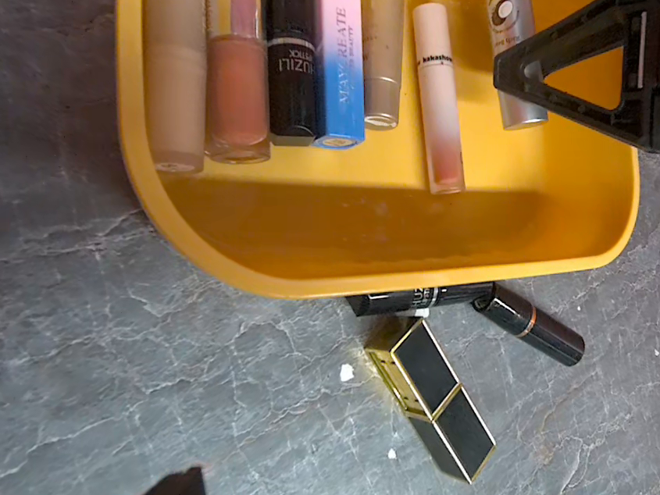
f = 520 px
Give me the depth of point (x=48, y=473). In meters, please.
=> 0.202 meters from the camera.
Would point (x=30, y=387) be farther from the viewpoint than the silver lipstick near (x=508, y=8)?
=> no
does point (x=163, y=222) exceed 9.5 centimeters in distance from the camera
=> yes
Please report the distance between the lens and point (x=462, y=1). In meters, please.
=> About 0.284 meters.
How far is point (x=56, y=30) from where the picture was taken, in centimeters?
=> 20.9 centimeters or so.
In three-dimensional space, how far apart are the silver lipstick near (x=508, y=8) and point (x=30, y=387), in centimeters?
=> Best guess: 23.3 centimeters.
